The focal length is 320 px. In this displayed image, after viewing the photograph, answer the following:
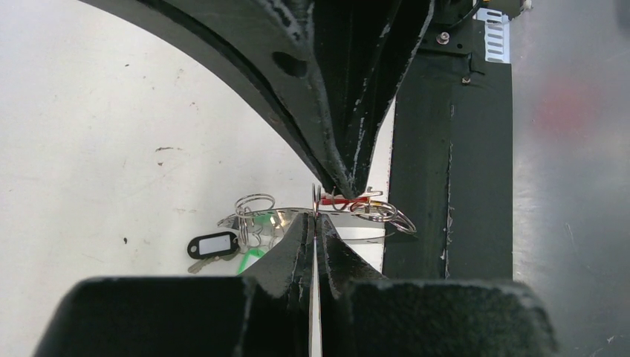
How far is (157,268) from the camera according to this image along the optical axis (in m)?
0.302

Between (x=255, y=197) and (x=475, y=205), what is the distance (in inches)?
8.74

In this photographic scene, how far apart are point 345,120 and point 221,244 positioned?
0.770ft

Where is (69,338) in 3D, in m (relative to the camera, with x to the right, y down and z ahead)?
(-0.024, 0.015, 0.031)

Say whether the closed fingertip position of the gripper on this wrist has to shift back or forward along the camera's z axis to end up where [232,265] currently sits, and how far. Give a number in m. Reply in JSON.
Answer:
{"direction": "forward", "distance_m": 0.156}

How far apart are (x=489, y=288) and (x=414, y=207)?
0.992ft

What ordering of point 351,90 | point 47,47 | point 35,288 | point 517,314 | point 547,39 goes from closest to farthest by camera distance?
point 517,314 < point 351,90 < point 35,288 < point 47,47 < point 547,39

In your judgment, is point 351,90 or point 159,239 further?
point 159,239

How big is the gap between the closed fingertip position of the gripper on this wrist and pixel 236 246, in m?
0.180

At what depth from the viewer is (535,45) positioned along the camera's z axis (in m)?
0.374

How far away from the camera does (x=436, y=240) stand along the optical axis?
1.046 ft

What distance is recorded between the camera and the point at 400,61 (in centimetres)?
11.4

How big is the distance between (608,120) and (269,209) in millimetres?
386

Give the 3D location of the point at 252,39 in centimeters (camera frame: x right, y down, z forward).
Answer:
(-1.4, -3.1, 6.9)

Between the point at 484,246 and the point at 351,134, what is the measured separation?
26.6 cm

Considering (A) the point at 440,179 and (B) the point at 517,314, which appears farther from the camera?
(A) the point at 440,179

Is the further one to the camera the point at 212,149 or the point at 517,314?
the point at 212,149

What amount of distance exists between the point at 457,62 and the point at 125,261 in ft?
1.329

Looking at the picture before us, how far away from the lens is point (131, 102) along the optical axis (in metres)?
0.337

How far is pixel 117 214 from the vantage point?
311 millimetres

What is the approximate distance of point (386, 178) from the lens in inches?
13.00

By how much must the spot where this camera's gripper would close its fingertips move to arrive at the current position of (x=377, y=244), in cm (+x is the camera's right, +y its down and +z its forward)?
(5.9, 4.2, 16.6)

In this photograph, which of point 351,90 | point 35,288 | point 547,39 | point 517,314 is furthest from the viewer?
point 547,39

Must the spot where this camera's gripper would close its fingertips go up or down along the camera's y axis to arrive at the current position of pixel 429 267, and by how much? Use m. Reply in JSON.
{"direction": "down", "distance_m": 0.064}

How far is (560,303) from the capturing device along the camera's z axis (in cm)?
30.9

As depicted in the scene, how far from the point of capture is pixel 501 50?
37.1 cm

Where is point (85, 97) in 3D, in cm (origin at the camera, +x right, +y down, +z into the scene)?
(-24.7, -9.0, 33.7)
